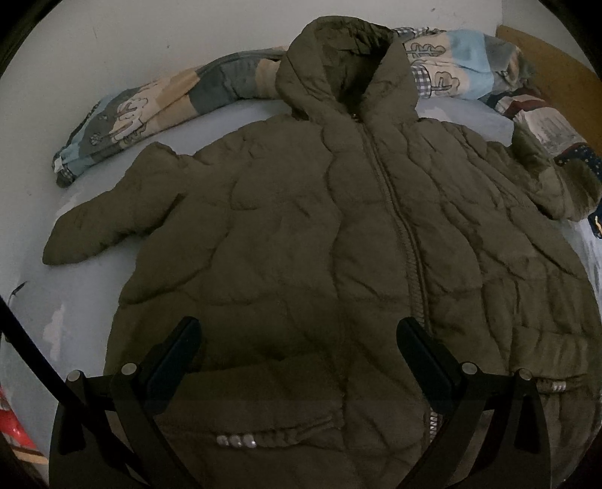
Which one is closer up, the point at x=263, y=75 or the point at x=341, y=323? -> That's the point at x=341, y=323.
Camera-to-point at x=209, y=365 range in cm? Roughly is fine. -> It's 13 cm away.
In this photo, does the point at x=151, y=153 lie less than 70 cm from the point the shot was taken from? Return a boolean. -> true
